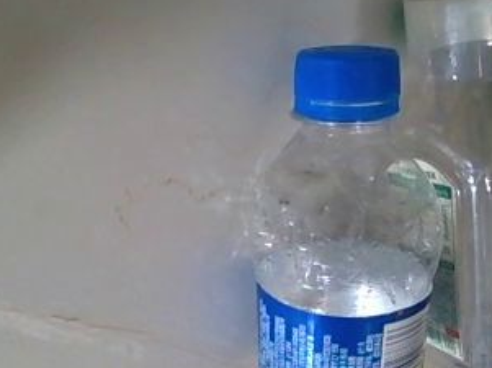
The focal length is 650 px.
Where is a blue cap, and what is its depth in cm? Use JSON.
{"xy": [348, 82], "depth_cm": 17.8}
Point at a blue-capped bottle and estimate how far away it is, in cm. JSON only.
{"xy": [348, 213], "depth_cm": 20.1}
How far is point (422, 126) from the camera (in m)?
0.199
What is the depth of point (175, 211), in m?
0.197
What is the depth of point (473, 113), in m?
0.200
